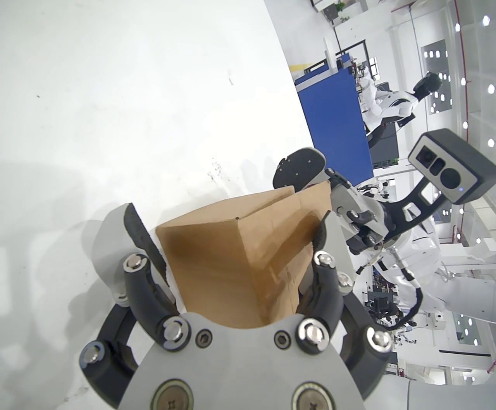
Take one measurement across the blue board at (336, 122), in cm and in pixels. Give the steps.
True size: about 59.1 cm
Endpoints: (323, 79), (356, 184)
Size in the image = sqrt((356 - 323)^2 + (184 - 79)^2) = 110 px
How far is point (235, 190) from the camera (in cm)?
22.1
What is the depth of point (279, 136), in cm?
34.6
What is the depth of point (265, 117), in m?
0.308
